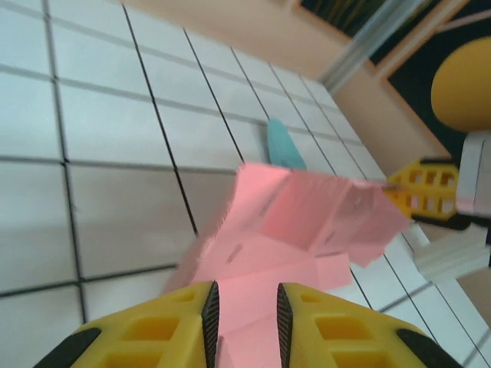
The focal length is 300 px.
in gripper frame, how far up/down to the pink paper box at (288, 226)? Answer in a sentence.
The up/down move of the end effector in its own frame that lines it up with the pink paper box at (288, 226) is 1.5 inches down.
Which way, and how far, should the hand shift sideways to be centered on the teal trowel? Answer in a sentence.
Compared with the fingertips, the teal trowel sits off to the side by 2.1 inches to the right.
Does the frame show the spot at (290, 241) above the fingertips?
Yes.
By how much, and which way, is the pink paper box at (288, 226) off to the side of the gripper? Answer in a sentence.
The left/right displacement of the pink paper box at (288, 226) relative to the tool tip is 1.0 inches to the right.
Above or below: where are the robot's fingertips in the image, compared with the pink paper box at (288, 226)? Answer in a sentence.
In the image, the robot's fingertips are below the pink paper box at (288, 226).
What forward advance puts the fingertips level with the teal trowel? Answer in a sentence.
The fingertips would draw level with the teal trowel after a forward move of 13.1 inches.
